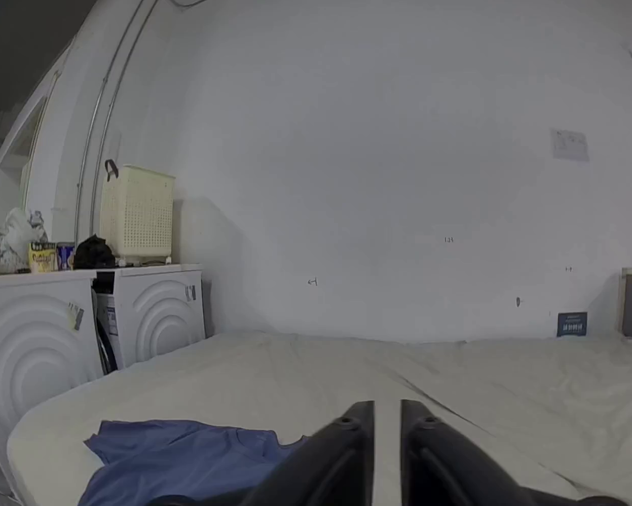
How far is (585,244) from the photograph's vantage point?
0.959 metres

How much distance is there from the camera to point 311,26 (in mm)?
1499

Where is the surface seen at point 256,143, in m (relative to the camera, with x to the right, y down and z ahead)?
(-0.355, -0.610, 1.563)

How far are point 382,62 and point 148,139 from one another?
5.601ft

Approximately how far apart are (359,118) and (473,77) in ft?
2.099

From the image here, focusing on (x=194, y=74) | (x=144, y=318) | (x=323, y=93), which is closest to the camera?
(x=144, y=318)

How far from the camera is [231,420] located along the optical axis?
1.875 ft

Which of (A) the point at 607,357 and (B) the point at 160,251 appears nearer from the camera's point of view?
(A) the point at 607,357

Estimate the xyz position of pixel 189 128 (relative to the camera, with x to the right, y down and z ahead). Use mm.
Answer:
(-880, -825, 1754)

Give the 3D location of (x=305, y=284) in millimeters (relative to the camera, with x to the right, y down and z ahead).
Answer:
(-52, 154, 1424)

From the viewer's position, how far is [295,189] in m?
1.465

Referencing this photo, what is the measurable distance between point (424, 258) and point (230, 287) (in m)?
1.034

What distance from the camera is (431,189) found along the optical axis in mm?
1236

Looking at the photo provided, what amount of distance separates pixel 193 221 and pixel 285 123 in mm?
776

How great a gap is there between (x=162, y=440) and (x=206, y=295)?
3.986 ft

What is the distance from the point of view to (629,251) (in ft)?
2.798

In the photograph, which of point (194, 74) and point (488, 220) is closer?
point (488, 220)

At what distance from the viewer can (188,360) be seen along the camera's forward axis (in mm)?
968

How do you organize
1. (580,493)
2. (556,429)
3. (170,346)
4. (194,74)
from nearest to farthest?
(580,493)
(556,429)
(170,346)
(194,74)

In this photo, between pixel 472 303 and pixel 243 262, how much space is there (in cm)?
118.1

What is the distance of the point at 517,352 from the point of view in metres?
0.846

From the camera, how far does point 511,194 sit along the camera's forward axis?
110.5cm
